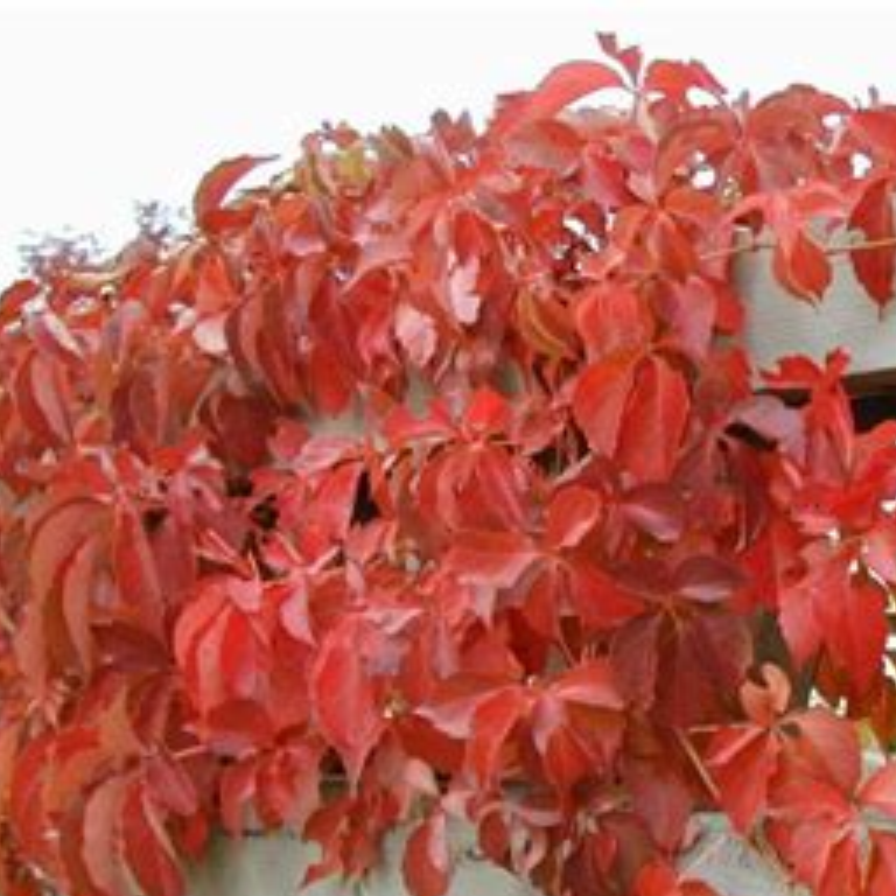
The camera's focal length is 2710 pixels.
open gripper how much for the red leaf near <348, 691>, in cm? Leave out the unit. 5
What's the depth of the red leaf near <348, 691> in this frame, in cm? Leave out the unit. 180
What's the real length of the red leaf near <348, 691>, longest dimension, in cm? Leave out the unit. 11
